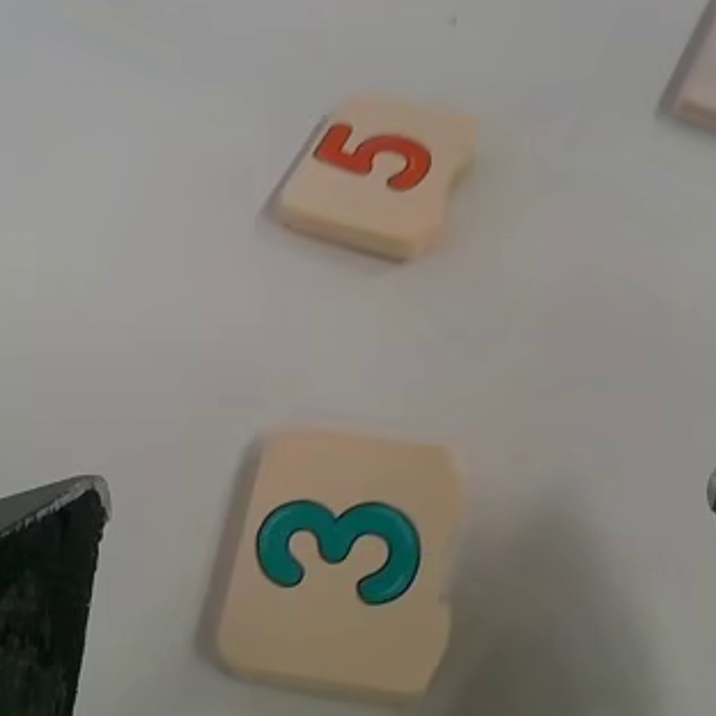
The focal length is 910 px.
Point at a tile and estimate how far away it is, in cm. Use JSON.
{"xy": [336, 609], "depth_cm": 11.2}
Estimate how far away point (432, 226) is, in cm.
15.2
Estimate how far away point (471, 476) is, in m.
0.124
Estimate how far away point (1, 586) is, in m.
0.074
